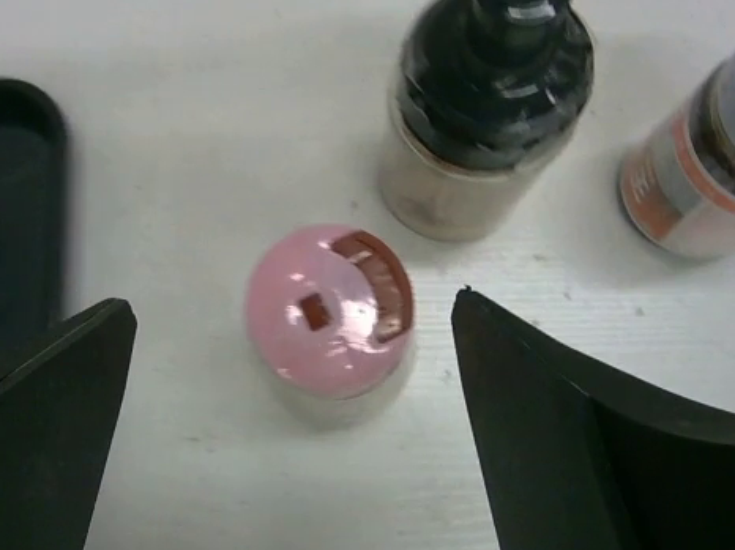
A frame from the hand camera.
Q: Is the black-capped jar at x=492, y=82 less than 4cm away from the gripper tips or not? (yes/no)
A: No
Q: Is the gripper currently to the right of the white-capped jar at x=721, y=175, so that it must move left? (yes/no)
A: No
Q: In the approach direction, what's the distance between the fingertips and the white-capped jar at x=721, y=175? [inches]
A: 2.6in
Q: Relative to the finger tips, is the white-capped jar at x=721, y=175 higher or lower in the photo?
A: Higher
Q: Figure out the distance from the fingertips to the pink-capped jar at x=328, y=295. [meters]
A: 0.021m
